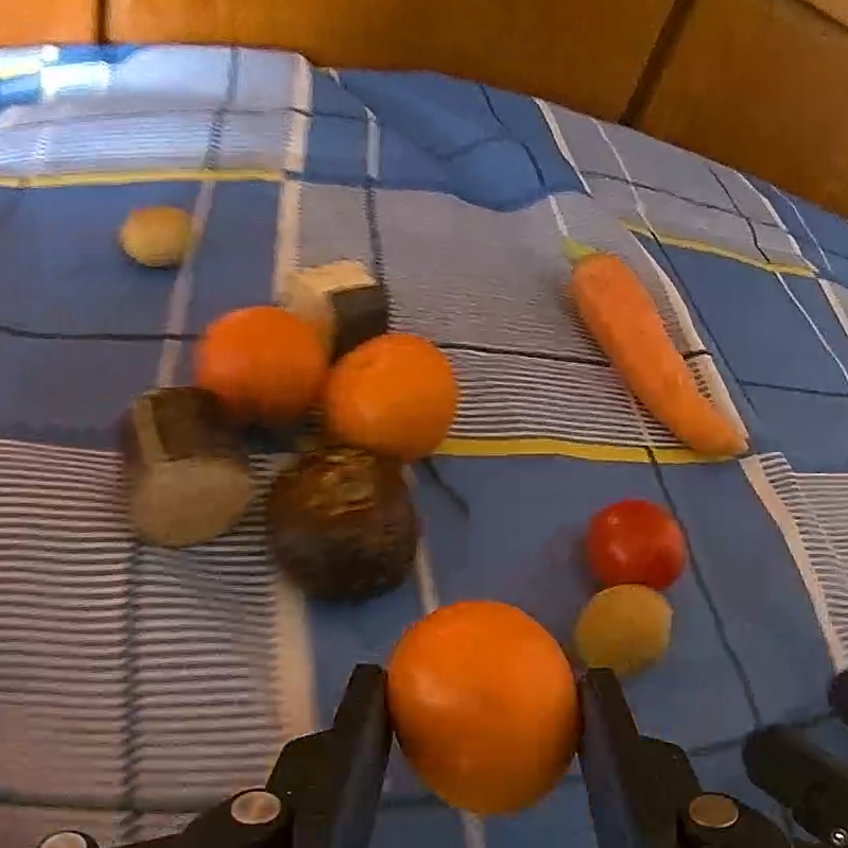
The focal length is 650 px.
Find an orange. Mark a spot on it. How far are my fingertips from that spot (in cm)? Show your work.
Where the fingertips would meet: pixel (479, 680), depth: about 13.1 cm
Orange: pixel (483, 699), depth: about 10.4 cm
Ahead = object depth - fingertip depth = 10.4 - 13.1 = -2.7 cm
Right of the fingertips: about 0.1 cm
Down from the fingertips: about -0.4 cm
Total distance = sqrt(ahead^2 + right^2 + down^2) = sqrt((-2.7)^2 + 0.1^2 + (-0.4)^2) = 2.7 cm
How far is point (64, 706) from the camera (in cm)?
12.8
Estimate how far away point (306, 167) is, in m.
0.275
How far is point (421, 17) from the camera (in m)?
0.343
